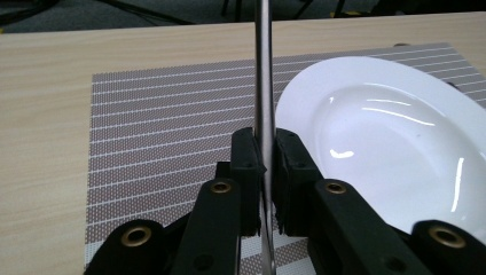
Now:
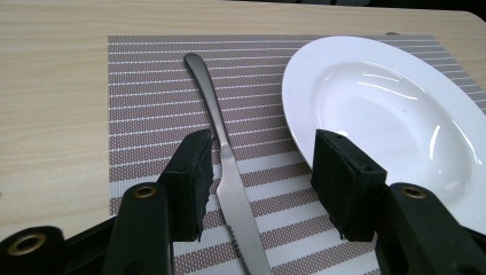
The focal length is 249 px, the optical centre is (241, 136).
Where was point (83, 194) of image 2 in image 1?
[55, 260]
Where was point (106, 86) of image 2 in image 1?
[87, 131]
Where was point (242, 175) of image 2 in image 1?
hidden
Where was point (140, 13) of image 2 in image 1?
[127, 46]
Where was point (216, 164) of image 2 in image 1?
hidden
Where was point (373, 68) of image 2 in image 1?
[379, 90]
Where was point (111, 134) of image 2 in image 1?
[90, 187]
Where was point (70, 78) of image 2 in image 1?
[50, 125]
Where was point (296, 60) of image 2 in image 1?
[292, 87]
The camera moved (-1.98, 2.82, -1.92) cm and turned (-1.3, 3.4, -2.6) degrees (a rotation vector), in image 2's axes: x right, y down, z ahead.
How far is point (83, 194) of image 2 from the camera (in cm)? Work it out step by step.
Same point in image 1: (55, 260)
Lens distortion: small
With the camera's turn undone = (55, 260) rotated by (1.3, -3.4, 2.6) degrees = (27, 250)
Shift in x = 27 - 83 = -56 px
Pixels from centre = 27 - 241 = -214 px
Depth = (focal length · move right - pixels from centre · move ahead) / shift = (249 · (-1.98) - (-214) · (-1.92)) / (-56) = (-493.02 - 410.88) / (-56) = -903.9 / (-56) = 16.1 cm
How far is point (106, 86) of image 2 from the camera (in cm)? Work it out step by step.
Same point in image 1: (87, 131)
Lens distortion: small
With the camera's turn undone = (87, 131) rotated by (1.3, -3.4, 2.6) degrees = (66, 117)
Shift in x = 66 - 106 = -40 px
Pixels from centre = 66 - 241 = -175 px
Depth = (focal length · move right - pixels from centre · move ahead) / shift = (249 · (-1.98) - (-175) · (-1.92)) / (-40) = (-493.02 - 336) / (-40) = -829.02 / (-40) = 20.7 cm
